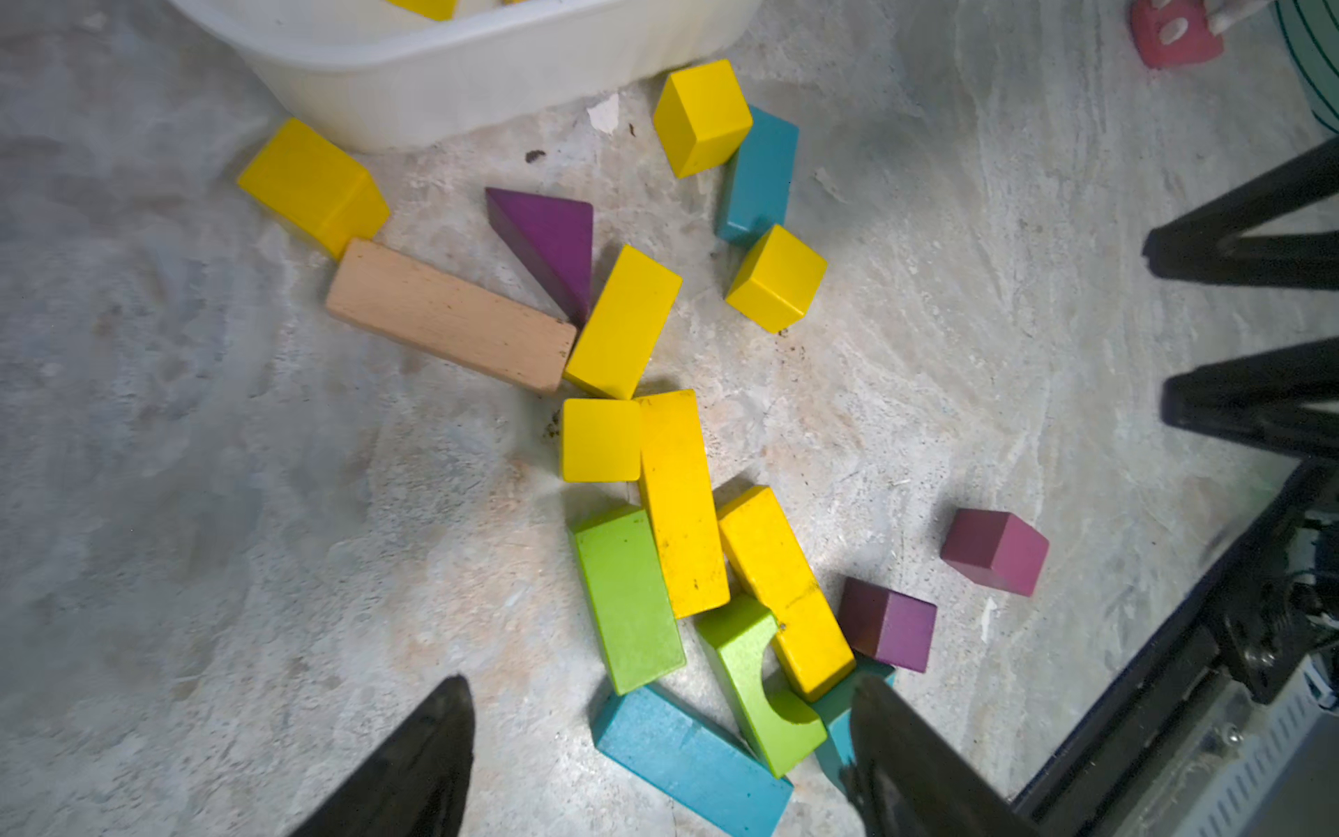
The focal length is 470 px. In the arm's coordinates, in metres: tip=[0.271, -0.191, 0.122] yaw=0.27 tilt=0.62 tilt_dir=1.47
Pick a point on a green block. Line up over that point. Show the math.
Green block: at (626, 601)
Going straight down, the gripper lands at: (605, 592)
Error right in the image ≈ 0.008 m
Error up in the image ≈ -0.003 m
Image right, in the arm's axes = (cos(yaw), sin(yaw)) = (cos(0.27), sin(0.27)) = (0.964, 0.267)
Image up, in the arm's axes = (-sin(yaw), cos(yaw)) = (-0.267, 0.964)
Move = error right × image right + error up × image up = 0.008 × (0.964, 0.267) + (-0.003) × (-0.267, 0.964) = (0.009, -0.001) m
New position = tip + move = (0.271, -0.191) + (0.009, -0.001) = (0.280, -0.192) m
Distance to move = √(0.009² + (-0.001)²) = 0.009 m
Lined up to begin with (within 0.02 m)? 0.009 < 0.02, so yes
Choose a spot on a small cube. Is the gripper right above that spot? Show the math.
Small cube: at (599, 439)
Going straight down, the gripper lands at: (605, 592)
Error right in the image ≈ -0.003 m
Error up in the image ≈ 0.054 m
Image right, in the arm's axes = (cos(yaw), sin(yaw)) = (cos(0.27), sin(0.27)) = (0.964, 0.267)
Image up, in the arm's axes = (-sin(yaw), cos(yaw)) = (-0.267, 0.964)
Move = error right × image right + error up × image up = -0.003 × (0.964, 0.267) + 0.054 × (-0.267, 0.964) = (-0.017, 0.051) m
New position = tip + move = (0.271, -0.191) + (-0.017, 0.051) = (0.254, -0.140) m
Distance to move = √((-0.017)² + 0.051²) = 0.054 m
Lined up (within 0.02 m)? 0.054 ≥ 0.02, so no
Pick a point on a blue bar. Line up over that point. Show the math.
Blue bar: at (757, 178)
Going straight down, the gripper lands at: (605, 592)
Error right in the image ≈ 0.074 m
Error up in the image ≈ 0.173 m
Image right, in the arm's axes = (cos(yaw), sin(yaw)) = (cos(0.27), sin(0.27)) = (0.964, 0.267)
Image up, in the arm's axes = (-sin(yaw), cos(yaw)) = (-0.267, 0.964)
Move = error right × image right + error up × image up = 0.074 × (0.964, 0.267) + 0.173 × (-0.267, 0.964) = (0.025, 0.187) m
New position = tip + move = (0.271, -0.191) + (0.025, 0.187) = (0.296, -0.004) m
Distance to move = √(0.025² + 0.187²) = 0.189 m
Lined up to begin with (within 0.02 m)? 0.189 ≥ 0.02, so no
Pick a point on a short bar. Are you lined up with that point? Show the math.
Short bar: at (623, 323)
Going straight down, the gripper lands at: (605, 592)
Error right in the image ≈ 0.008 m
Error up in the image ≈ 0.101 m
Image right, in the arm's axes = (cos(yaw), sin(yaw)) = (cos(0.27), sin(0.27)) = (0.964, 0.267)
Image up, in the arm's axes = (-sin(yaw), cos(yaw)) = (-0.267, 0.964)
Move = error right × image right + error up × image up = 0.008 × (0.964, 0.267) + 0.101 × (-0.267, 0.964) = (-0.019, 0.100) m
New position = tip + move = (0.271, -0.191) + (-0.019, 0.100) = (0.252, -0.091) m
Distance to move = √((-0.019)² + 0.100²) = 0.102 m
Lined up (within 0.02 m)? 0.102 ≥ 0.02, so no
